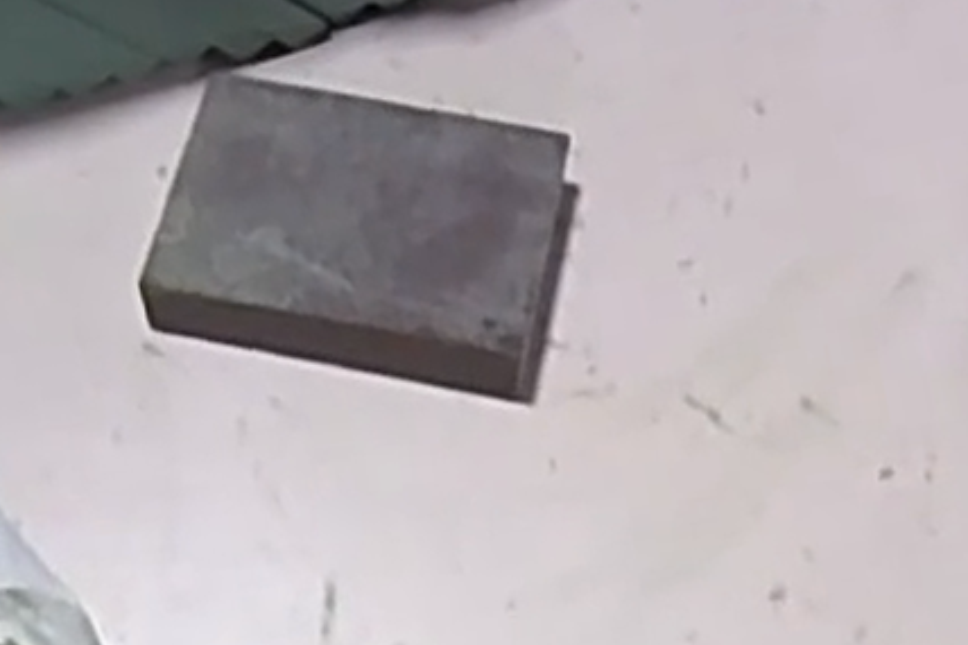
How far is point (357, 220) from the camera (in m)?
0.427
